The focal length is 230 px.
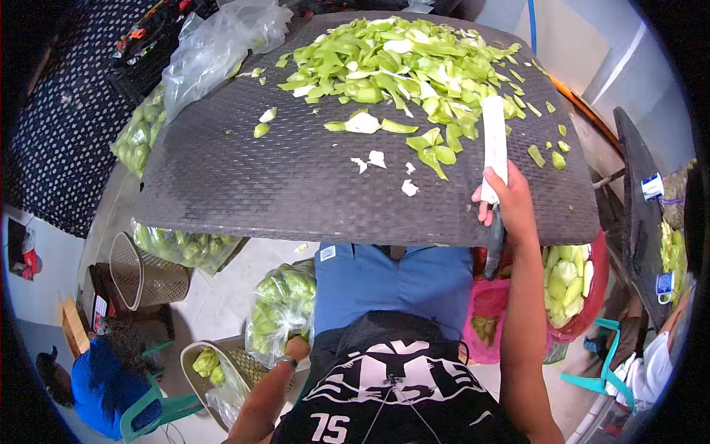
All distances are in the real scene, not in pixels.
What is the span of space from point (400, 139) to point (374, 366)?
387 mm

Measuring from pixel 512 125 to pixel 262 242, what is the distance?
3.558ft

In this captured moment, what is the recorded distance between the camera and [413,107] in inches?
15.57

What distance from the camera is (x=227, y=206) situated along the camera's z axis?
14.62 inches

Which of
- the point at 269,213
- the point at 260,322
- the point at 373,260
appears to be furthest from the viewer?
the point at 260,322

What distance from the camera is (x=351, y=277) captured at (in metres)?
0.51

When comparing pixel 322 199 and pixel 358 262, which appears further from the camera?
pixel 358 262

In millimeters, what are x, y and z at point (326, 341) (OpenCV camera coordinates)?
(-62, 277, 471)

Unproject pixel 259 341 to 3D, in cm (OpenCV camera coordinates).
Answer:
(-27.8, 35.6, 56.5)

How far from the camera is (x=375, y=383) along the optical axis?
0.27m

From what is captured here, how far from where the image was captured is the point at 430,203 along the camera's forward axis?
0.35 metres

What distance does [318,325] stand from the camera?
0.52 meters

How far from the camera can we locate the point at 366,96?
388 millimetres

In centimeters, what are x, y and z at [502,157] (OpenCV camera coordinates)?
(23.3, -9.9, 29.2)

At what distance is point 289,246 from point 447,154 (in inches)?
34.21

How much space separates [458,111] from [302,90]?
32.3 centimetres

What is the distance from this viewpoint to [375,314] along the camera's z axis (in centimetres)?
44.7

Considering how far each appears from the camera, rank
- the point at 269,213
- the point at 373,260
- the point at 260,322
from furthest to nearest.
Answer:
1. the point at 260,322
2. the point at 373,260
3. the point at 269,213

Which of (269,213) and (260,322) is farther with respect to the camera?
(260,322)

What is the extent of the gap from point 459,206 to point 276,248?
0.90 m

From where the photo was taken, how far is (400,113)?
0.40m

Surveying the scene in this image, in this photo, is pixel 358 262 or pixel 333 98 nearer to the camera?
pixel 333 98

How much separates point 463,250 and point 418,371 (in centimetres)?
34.1
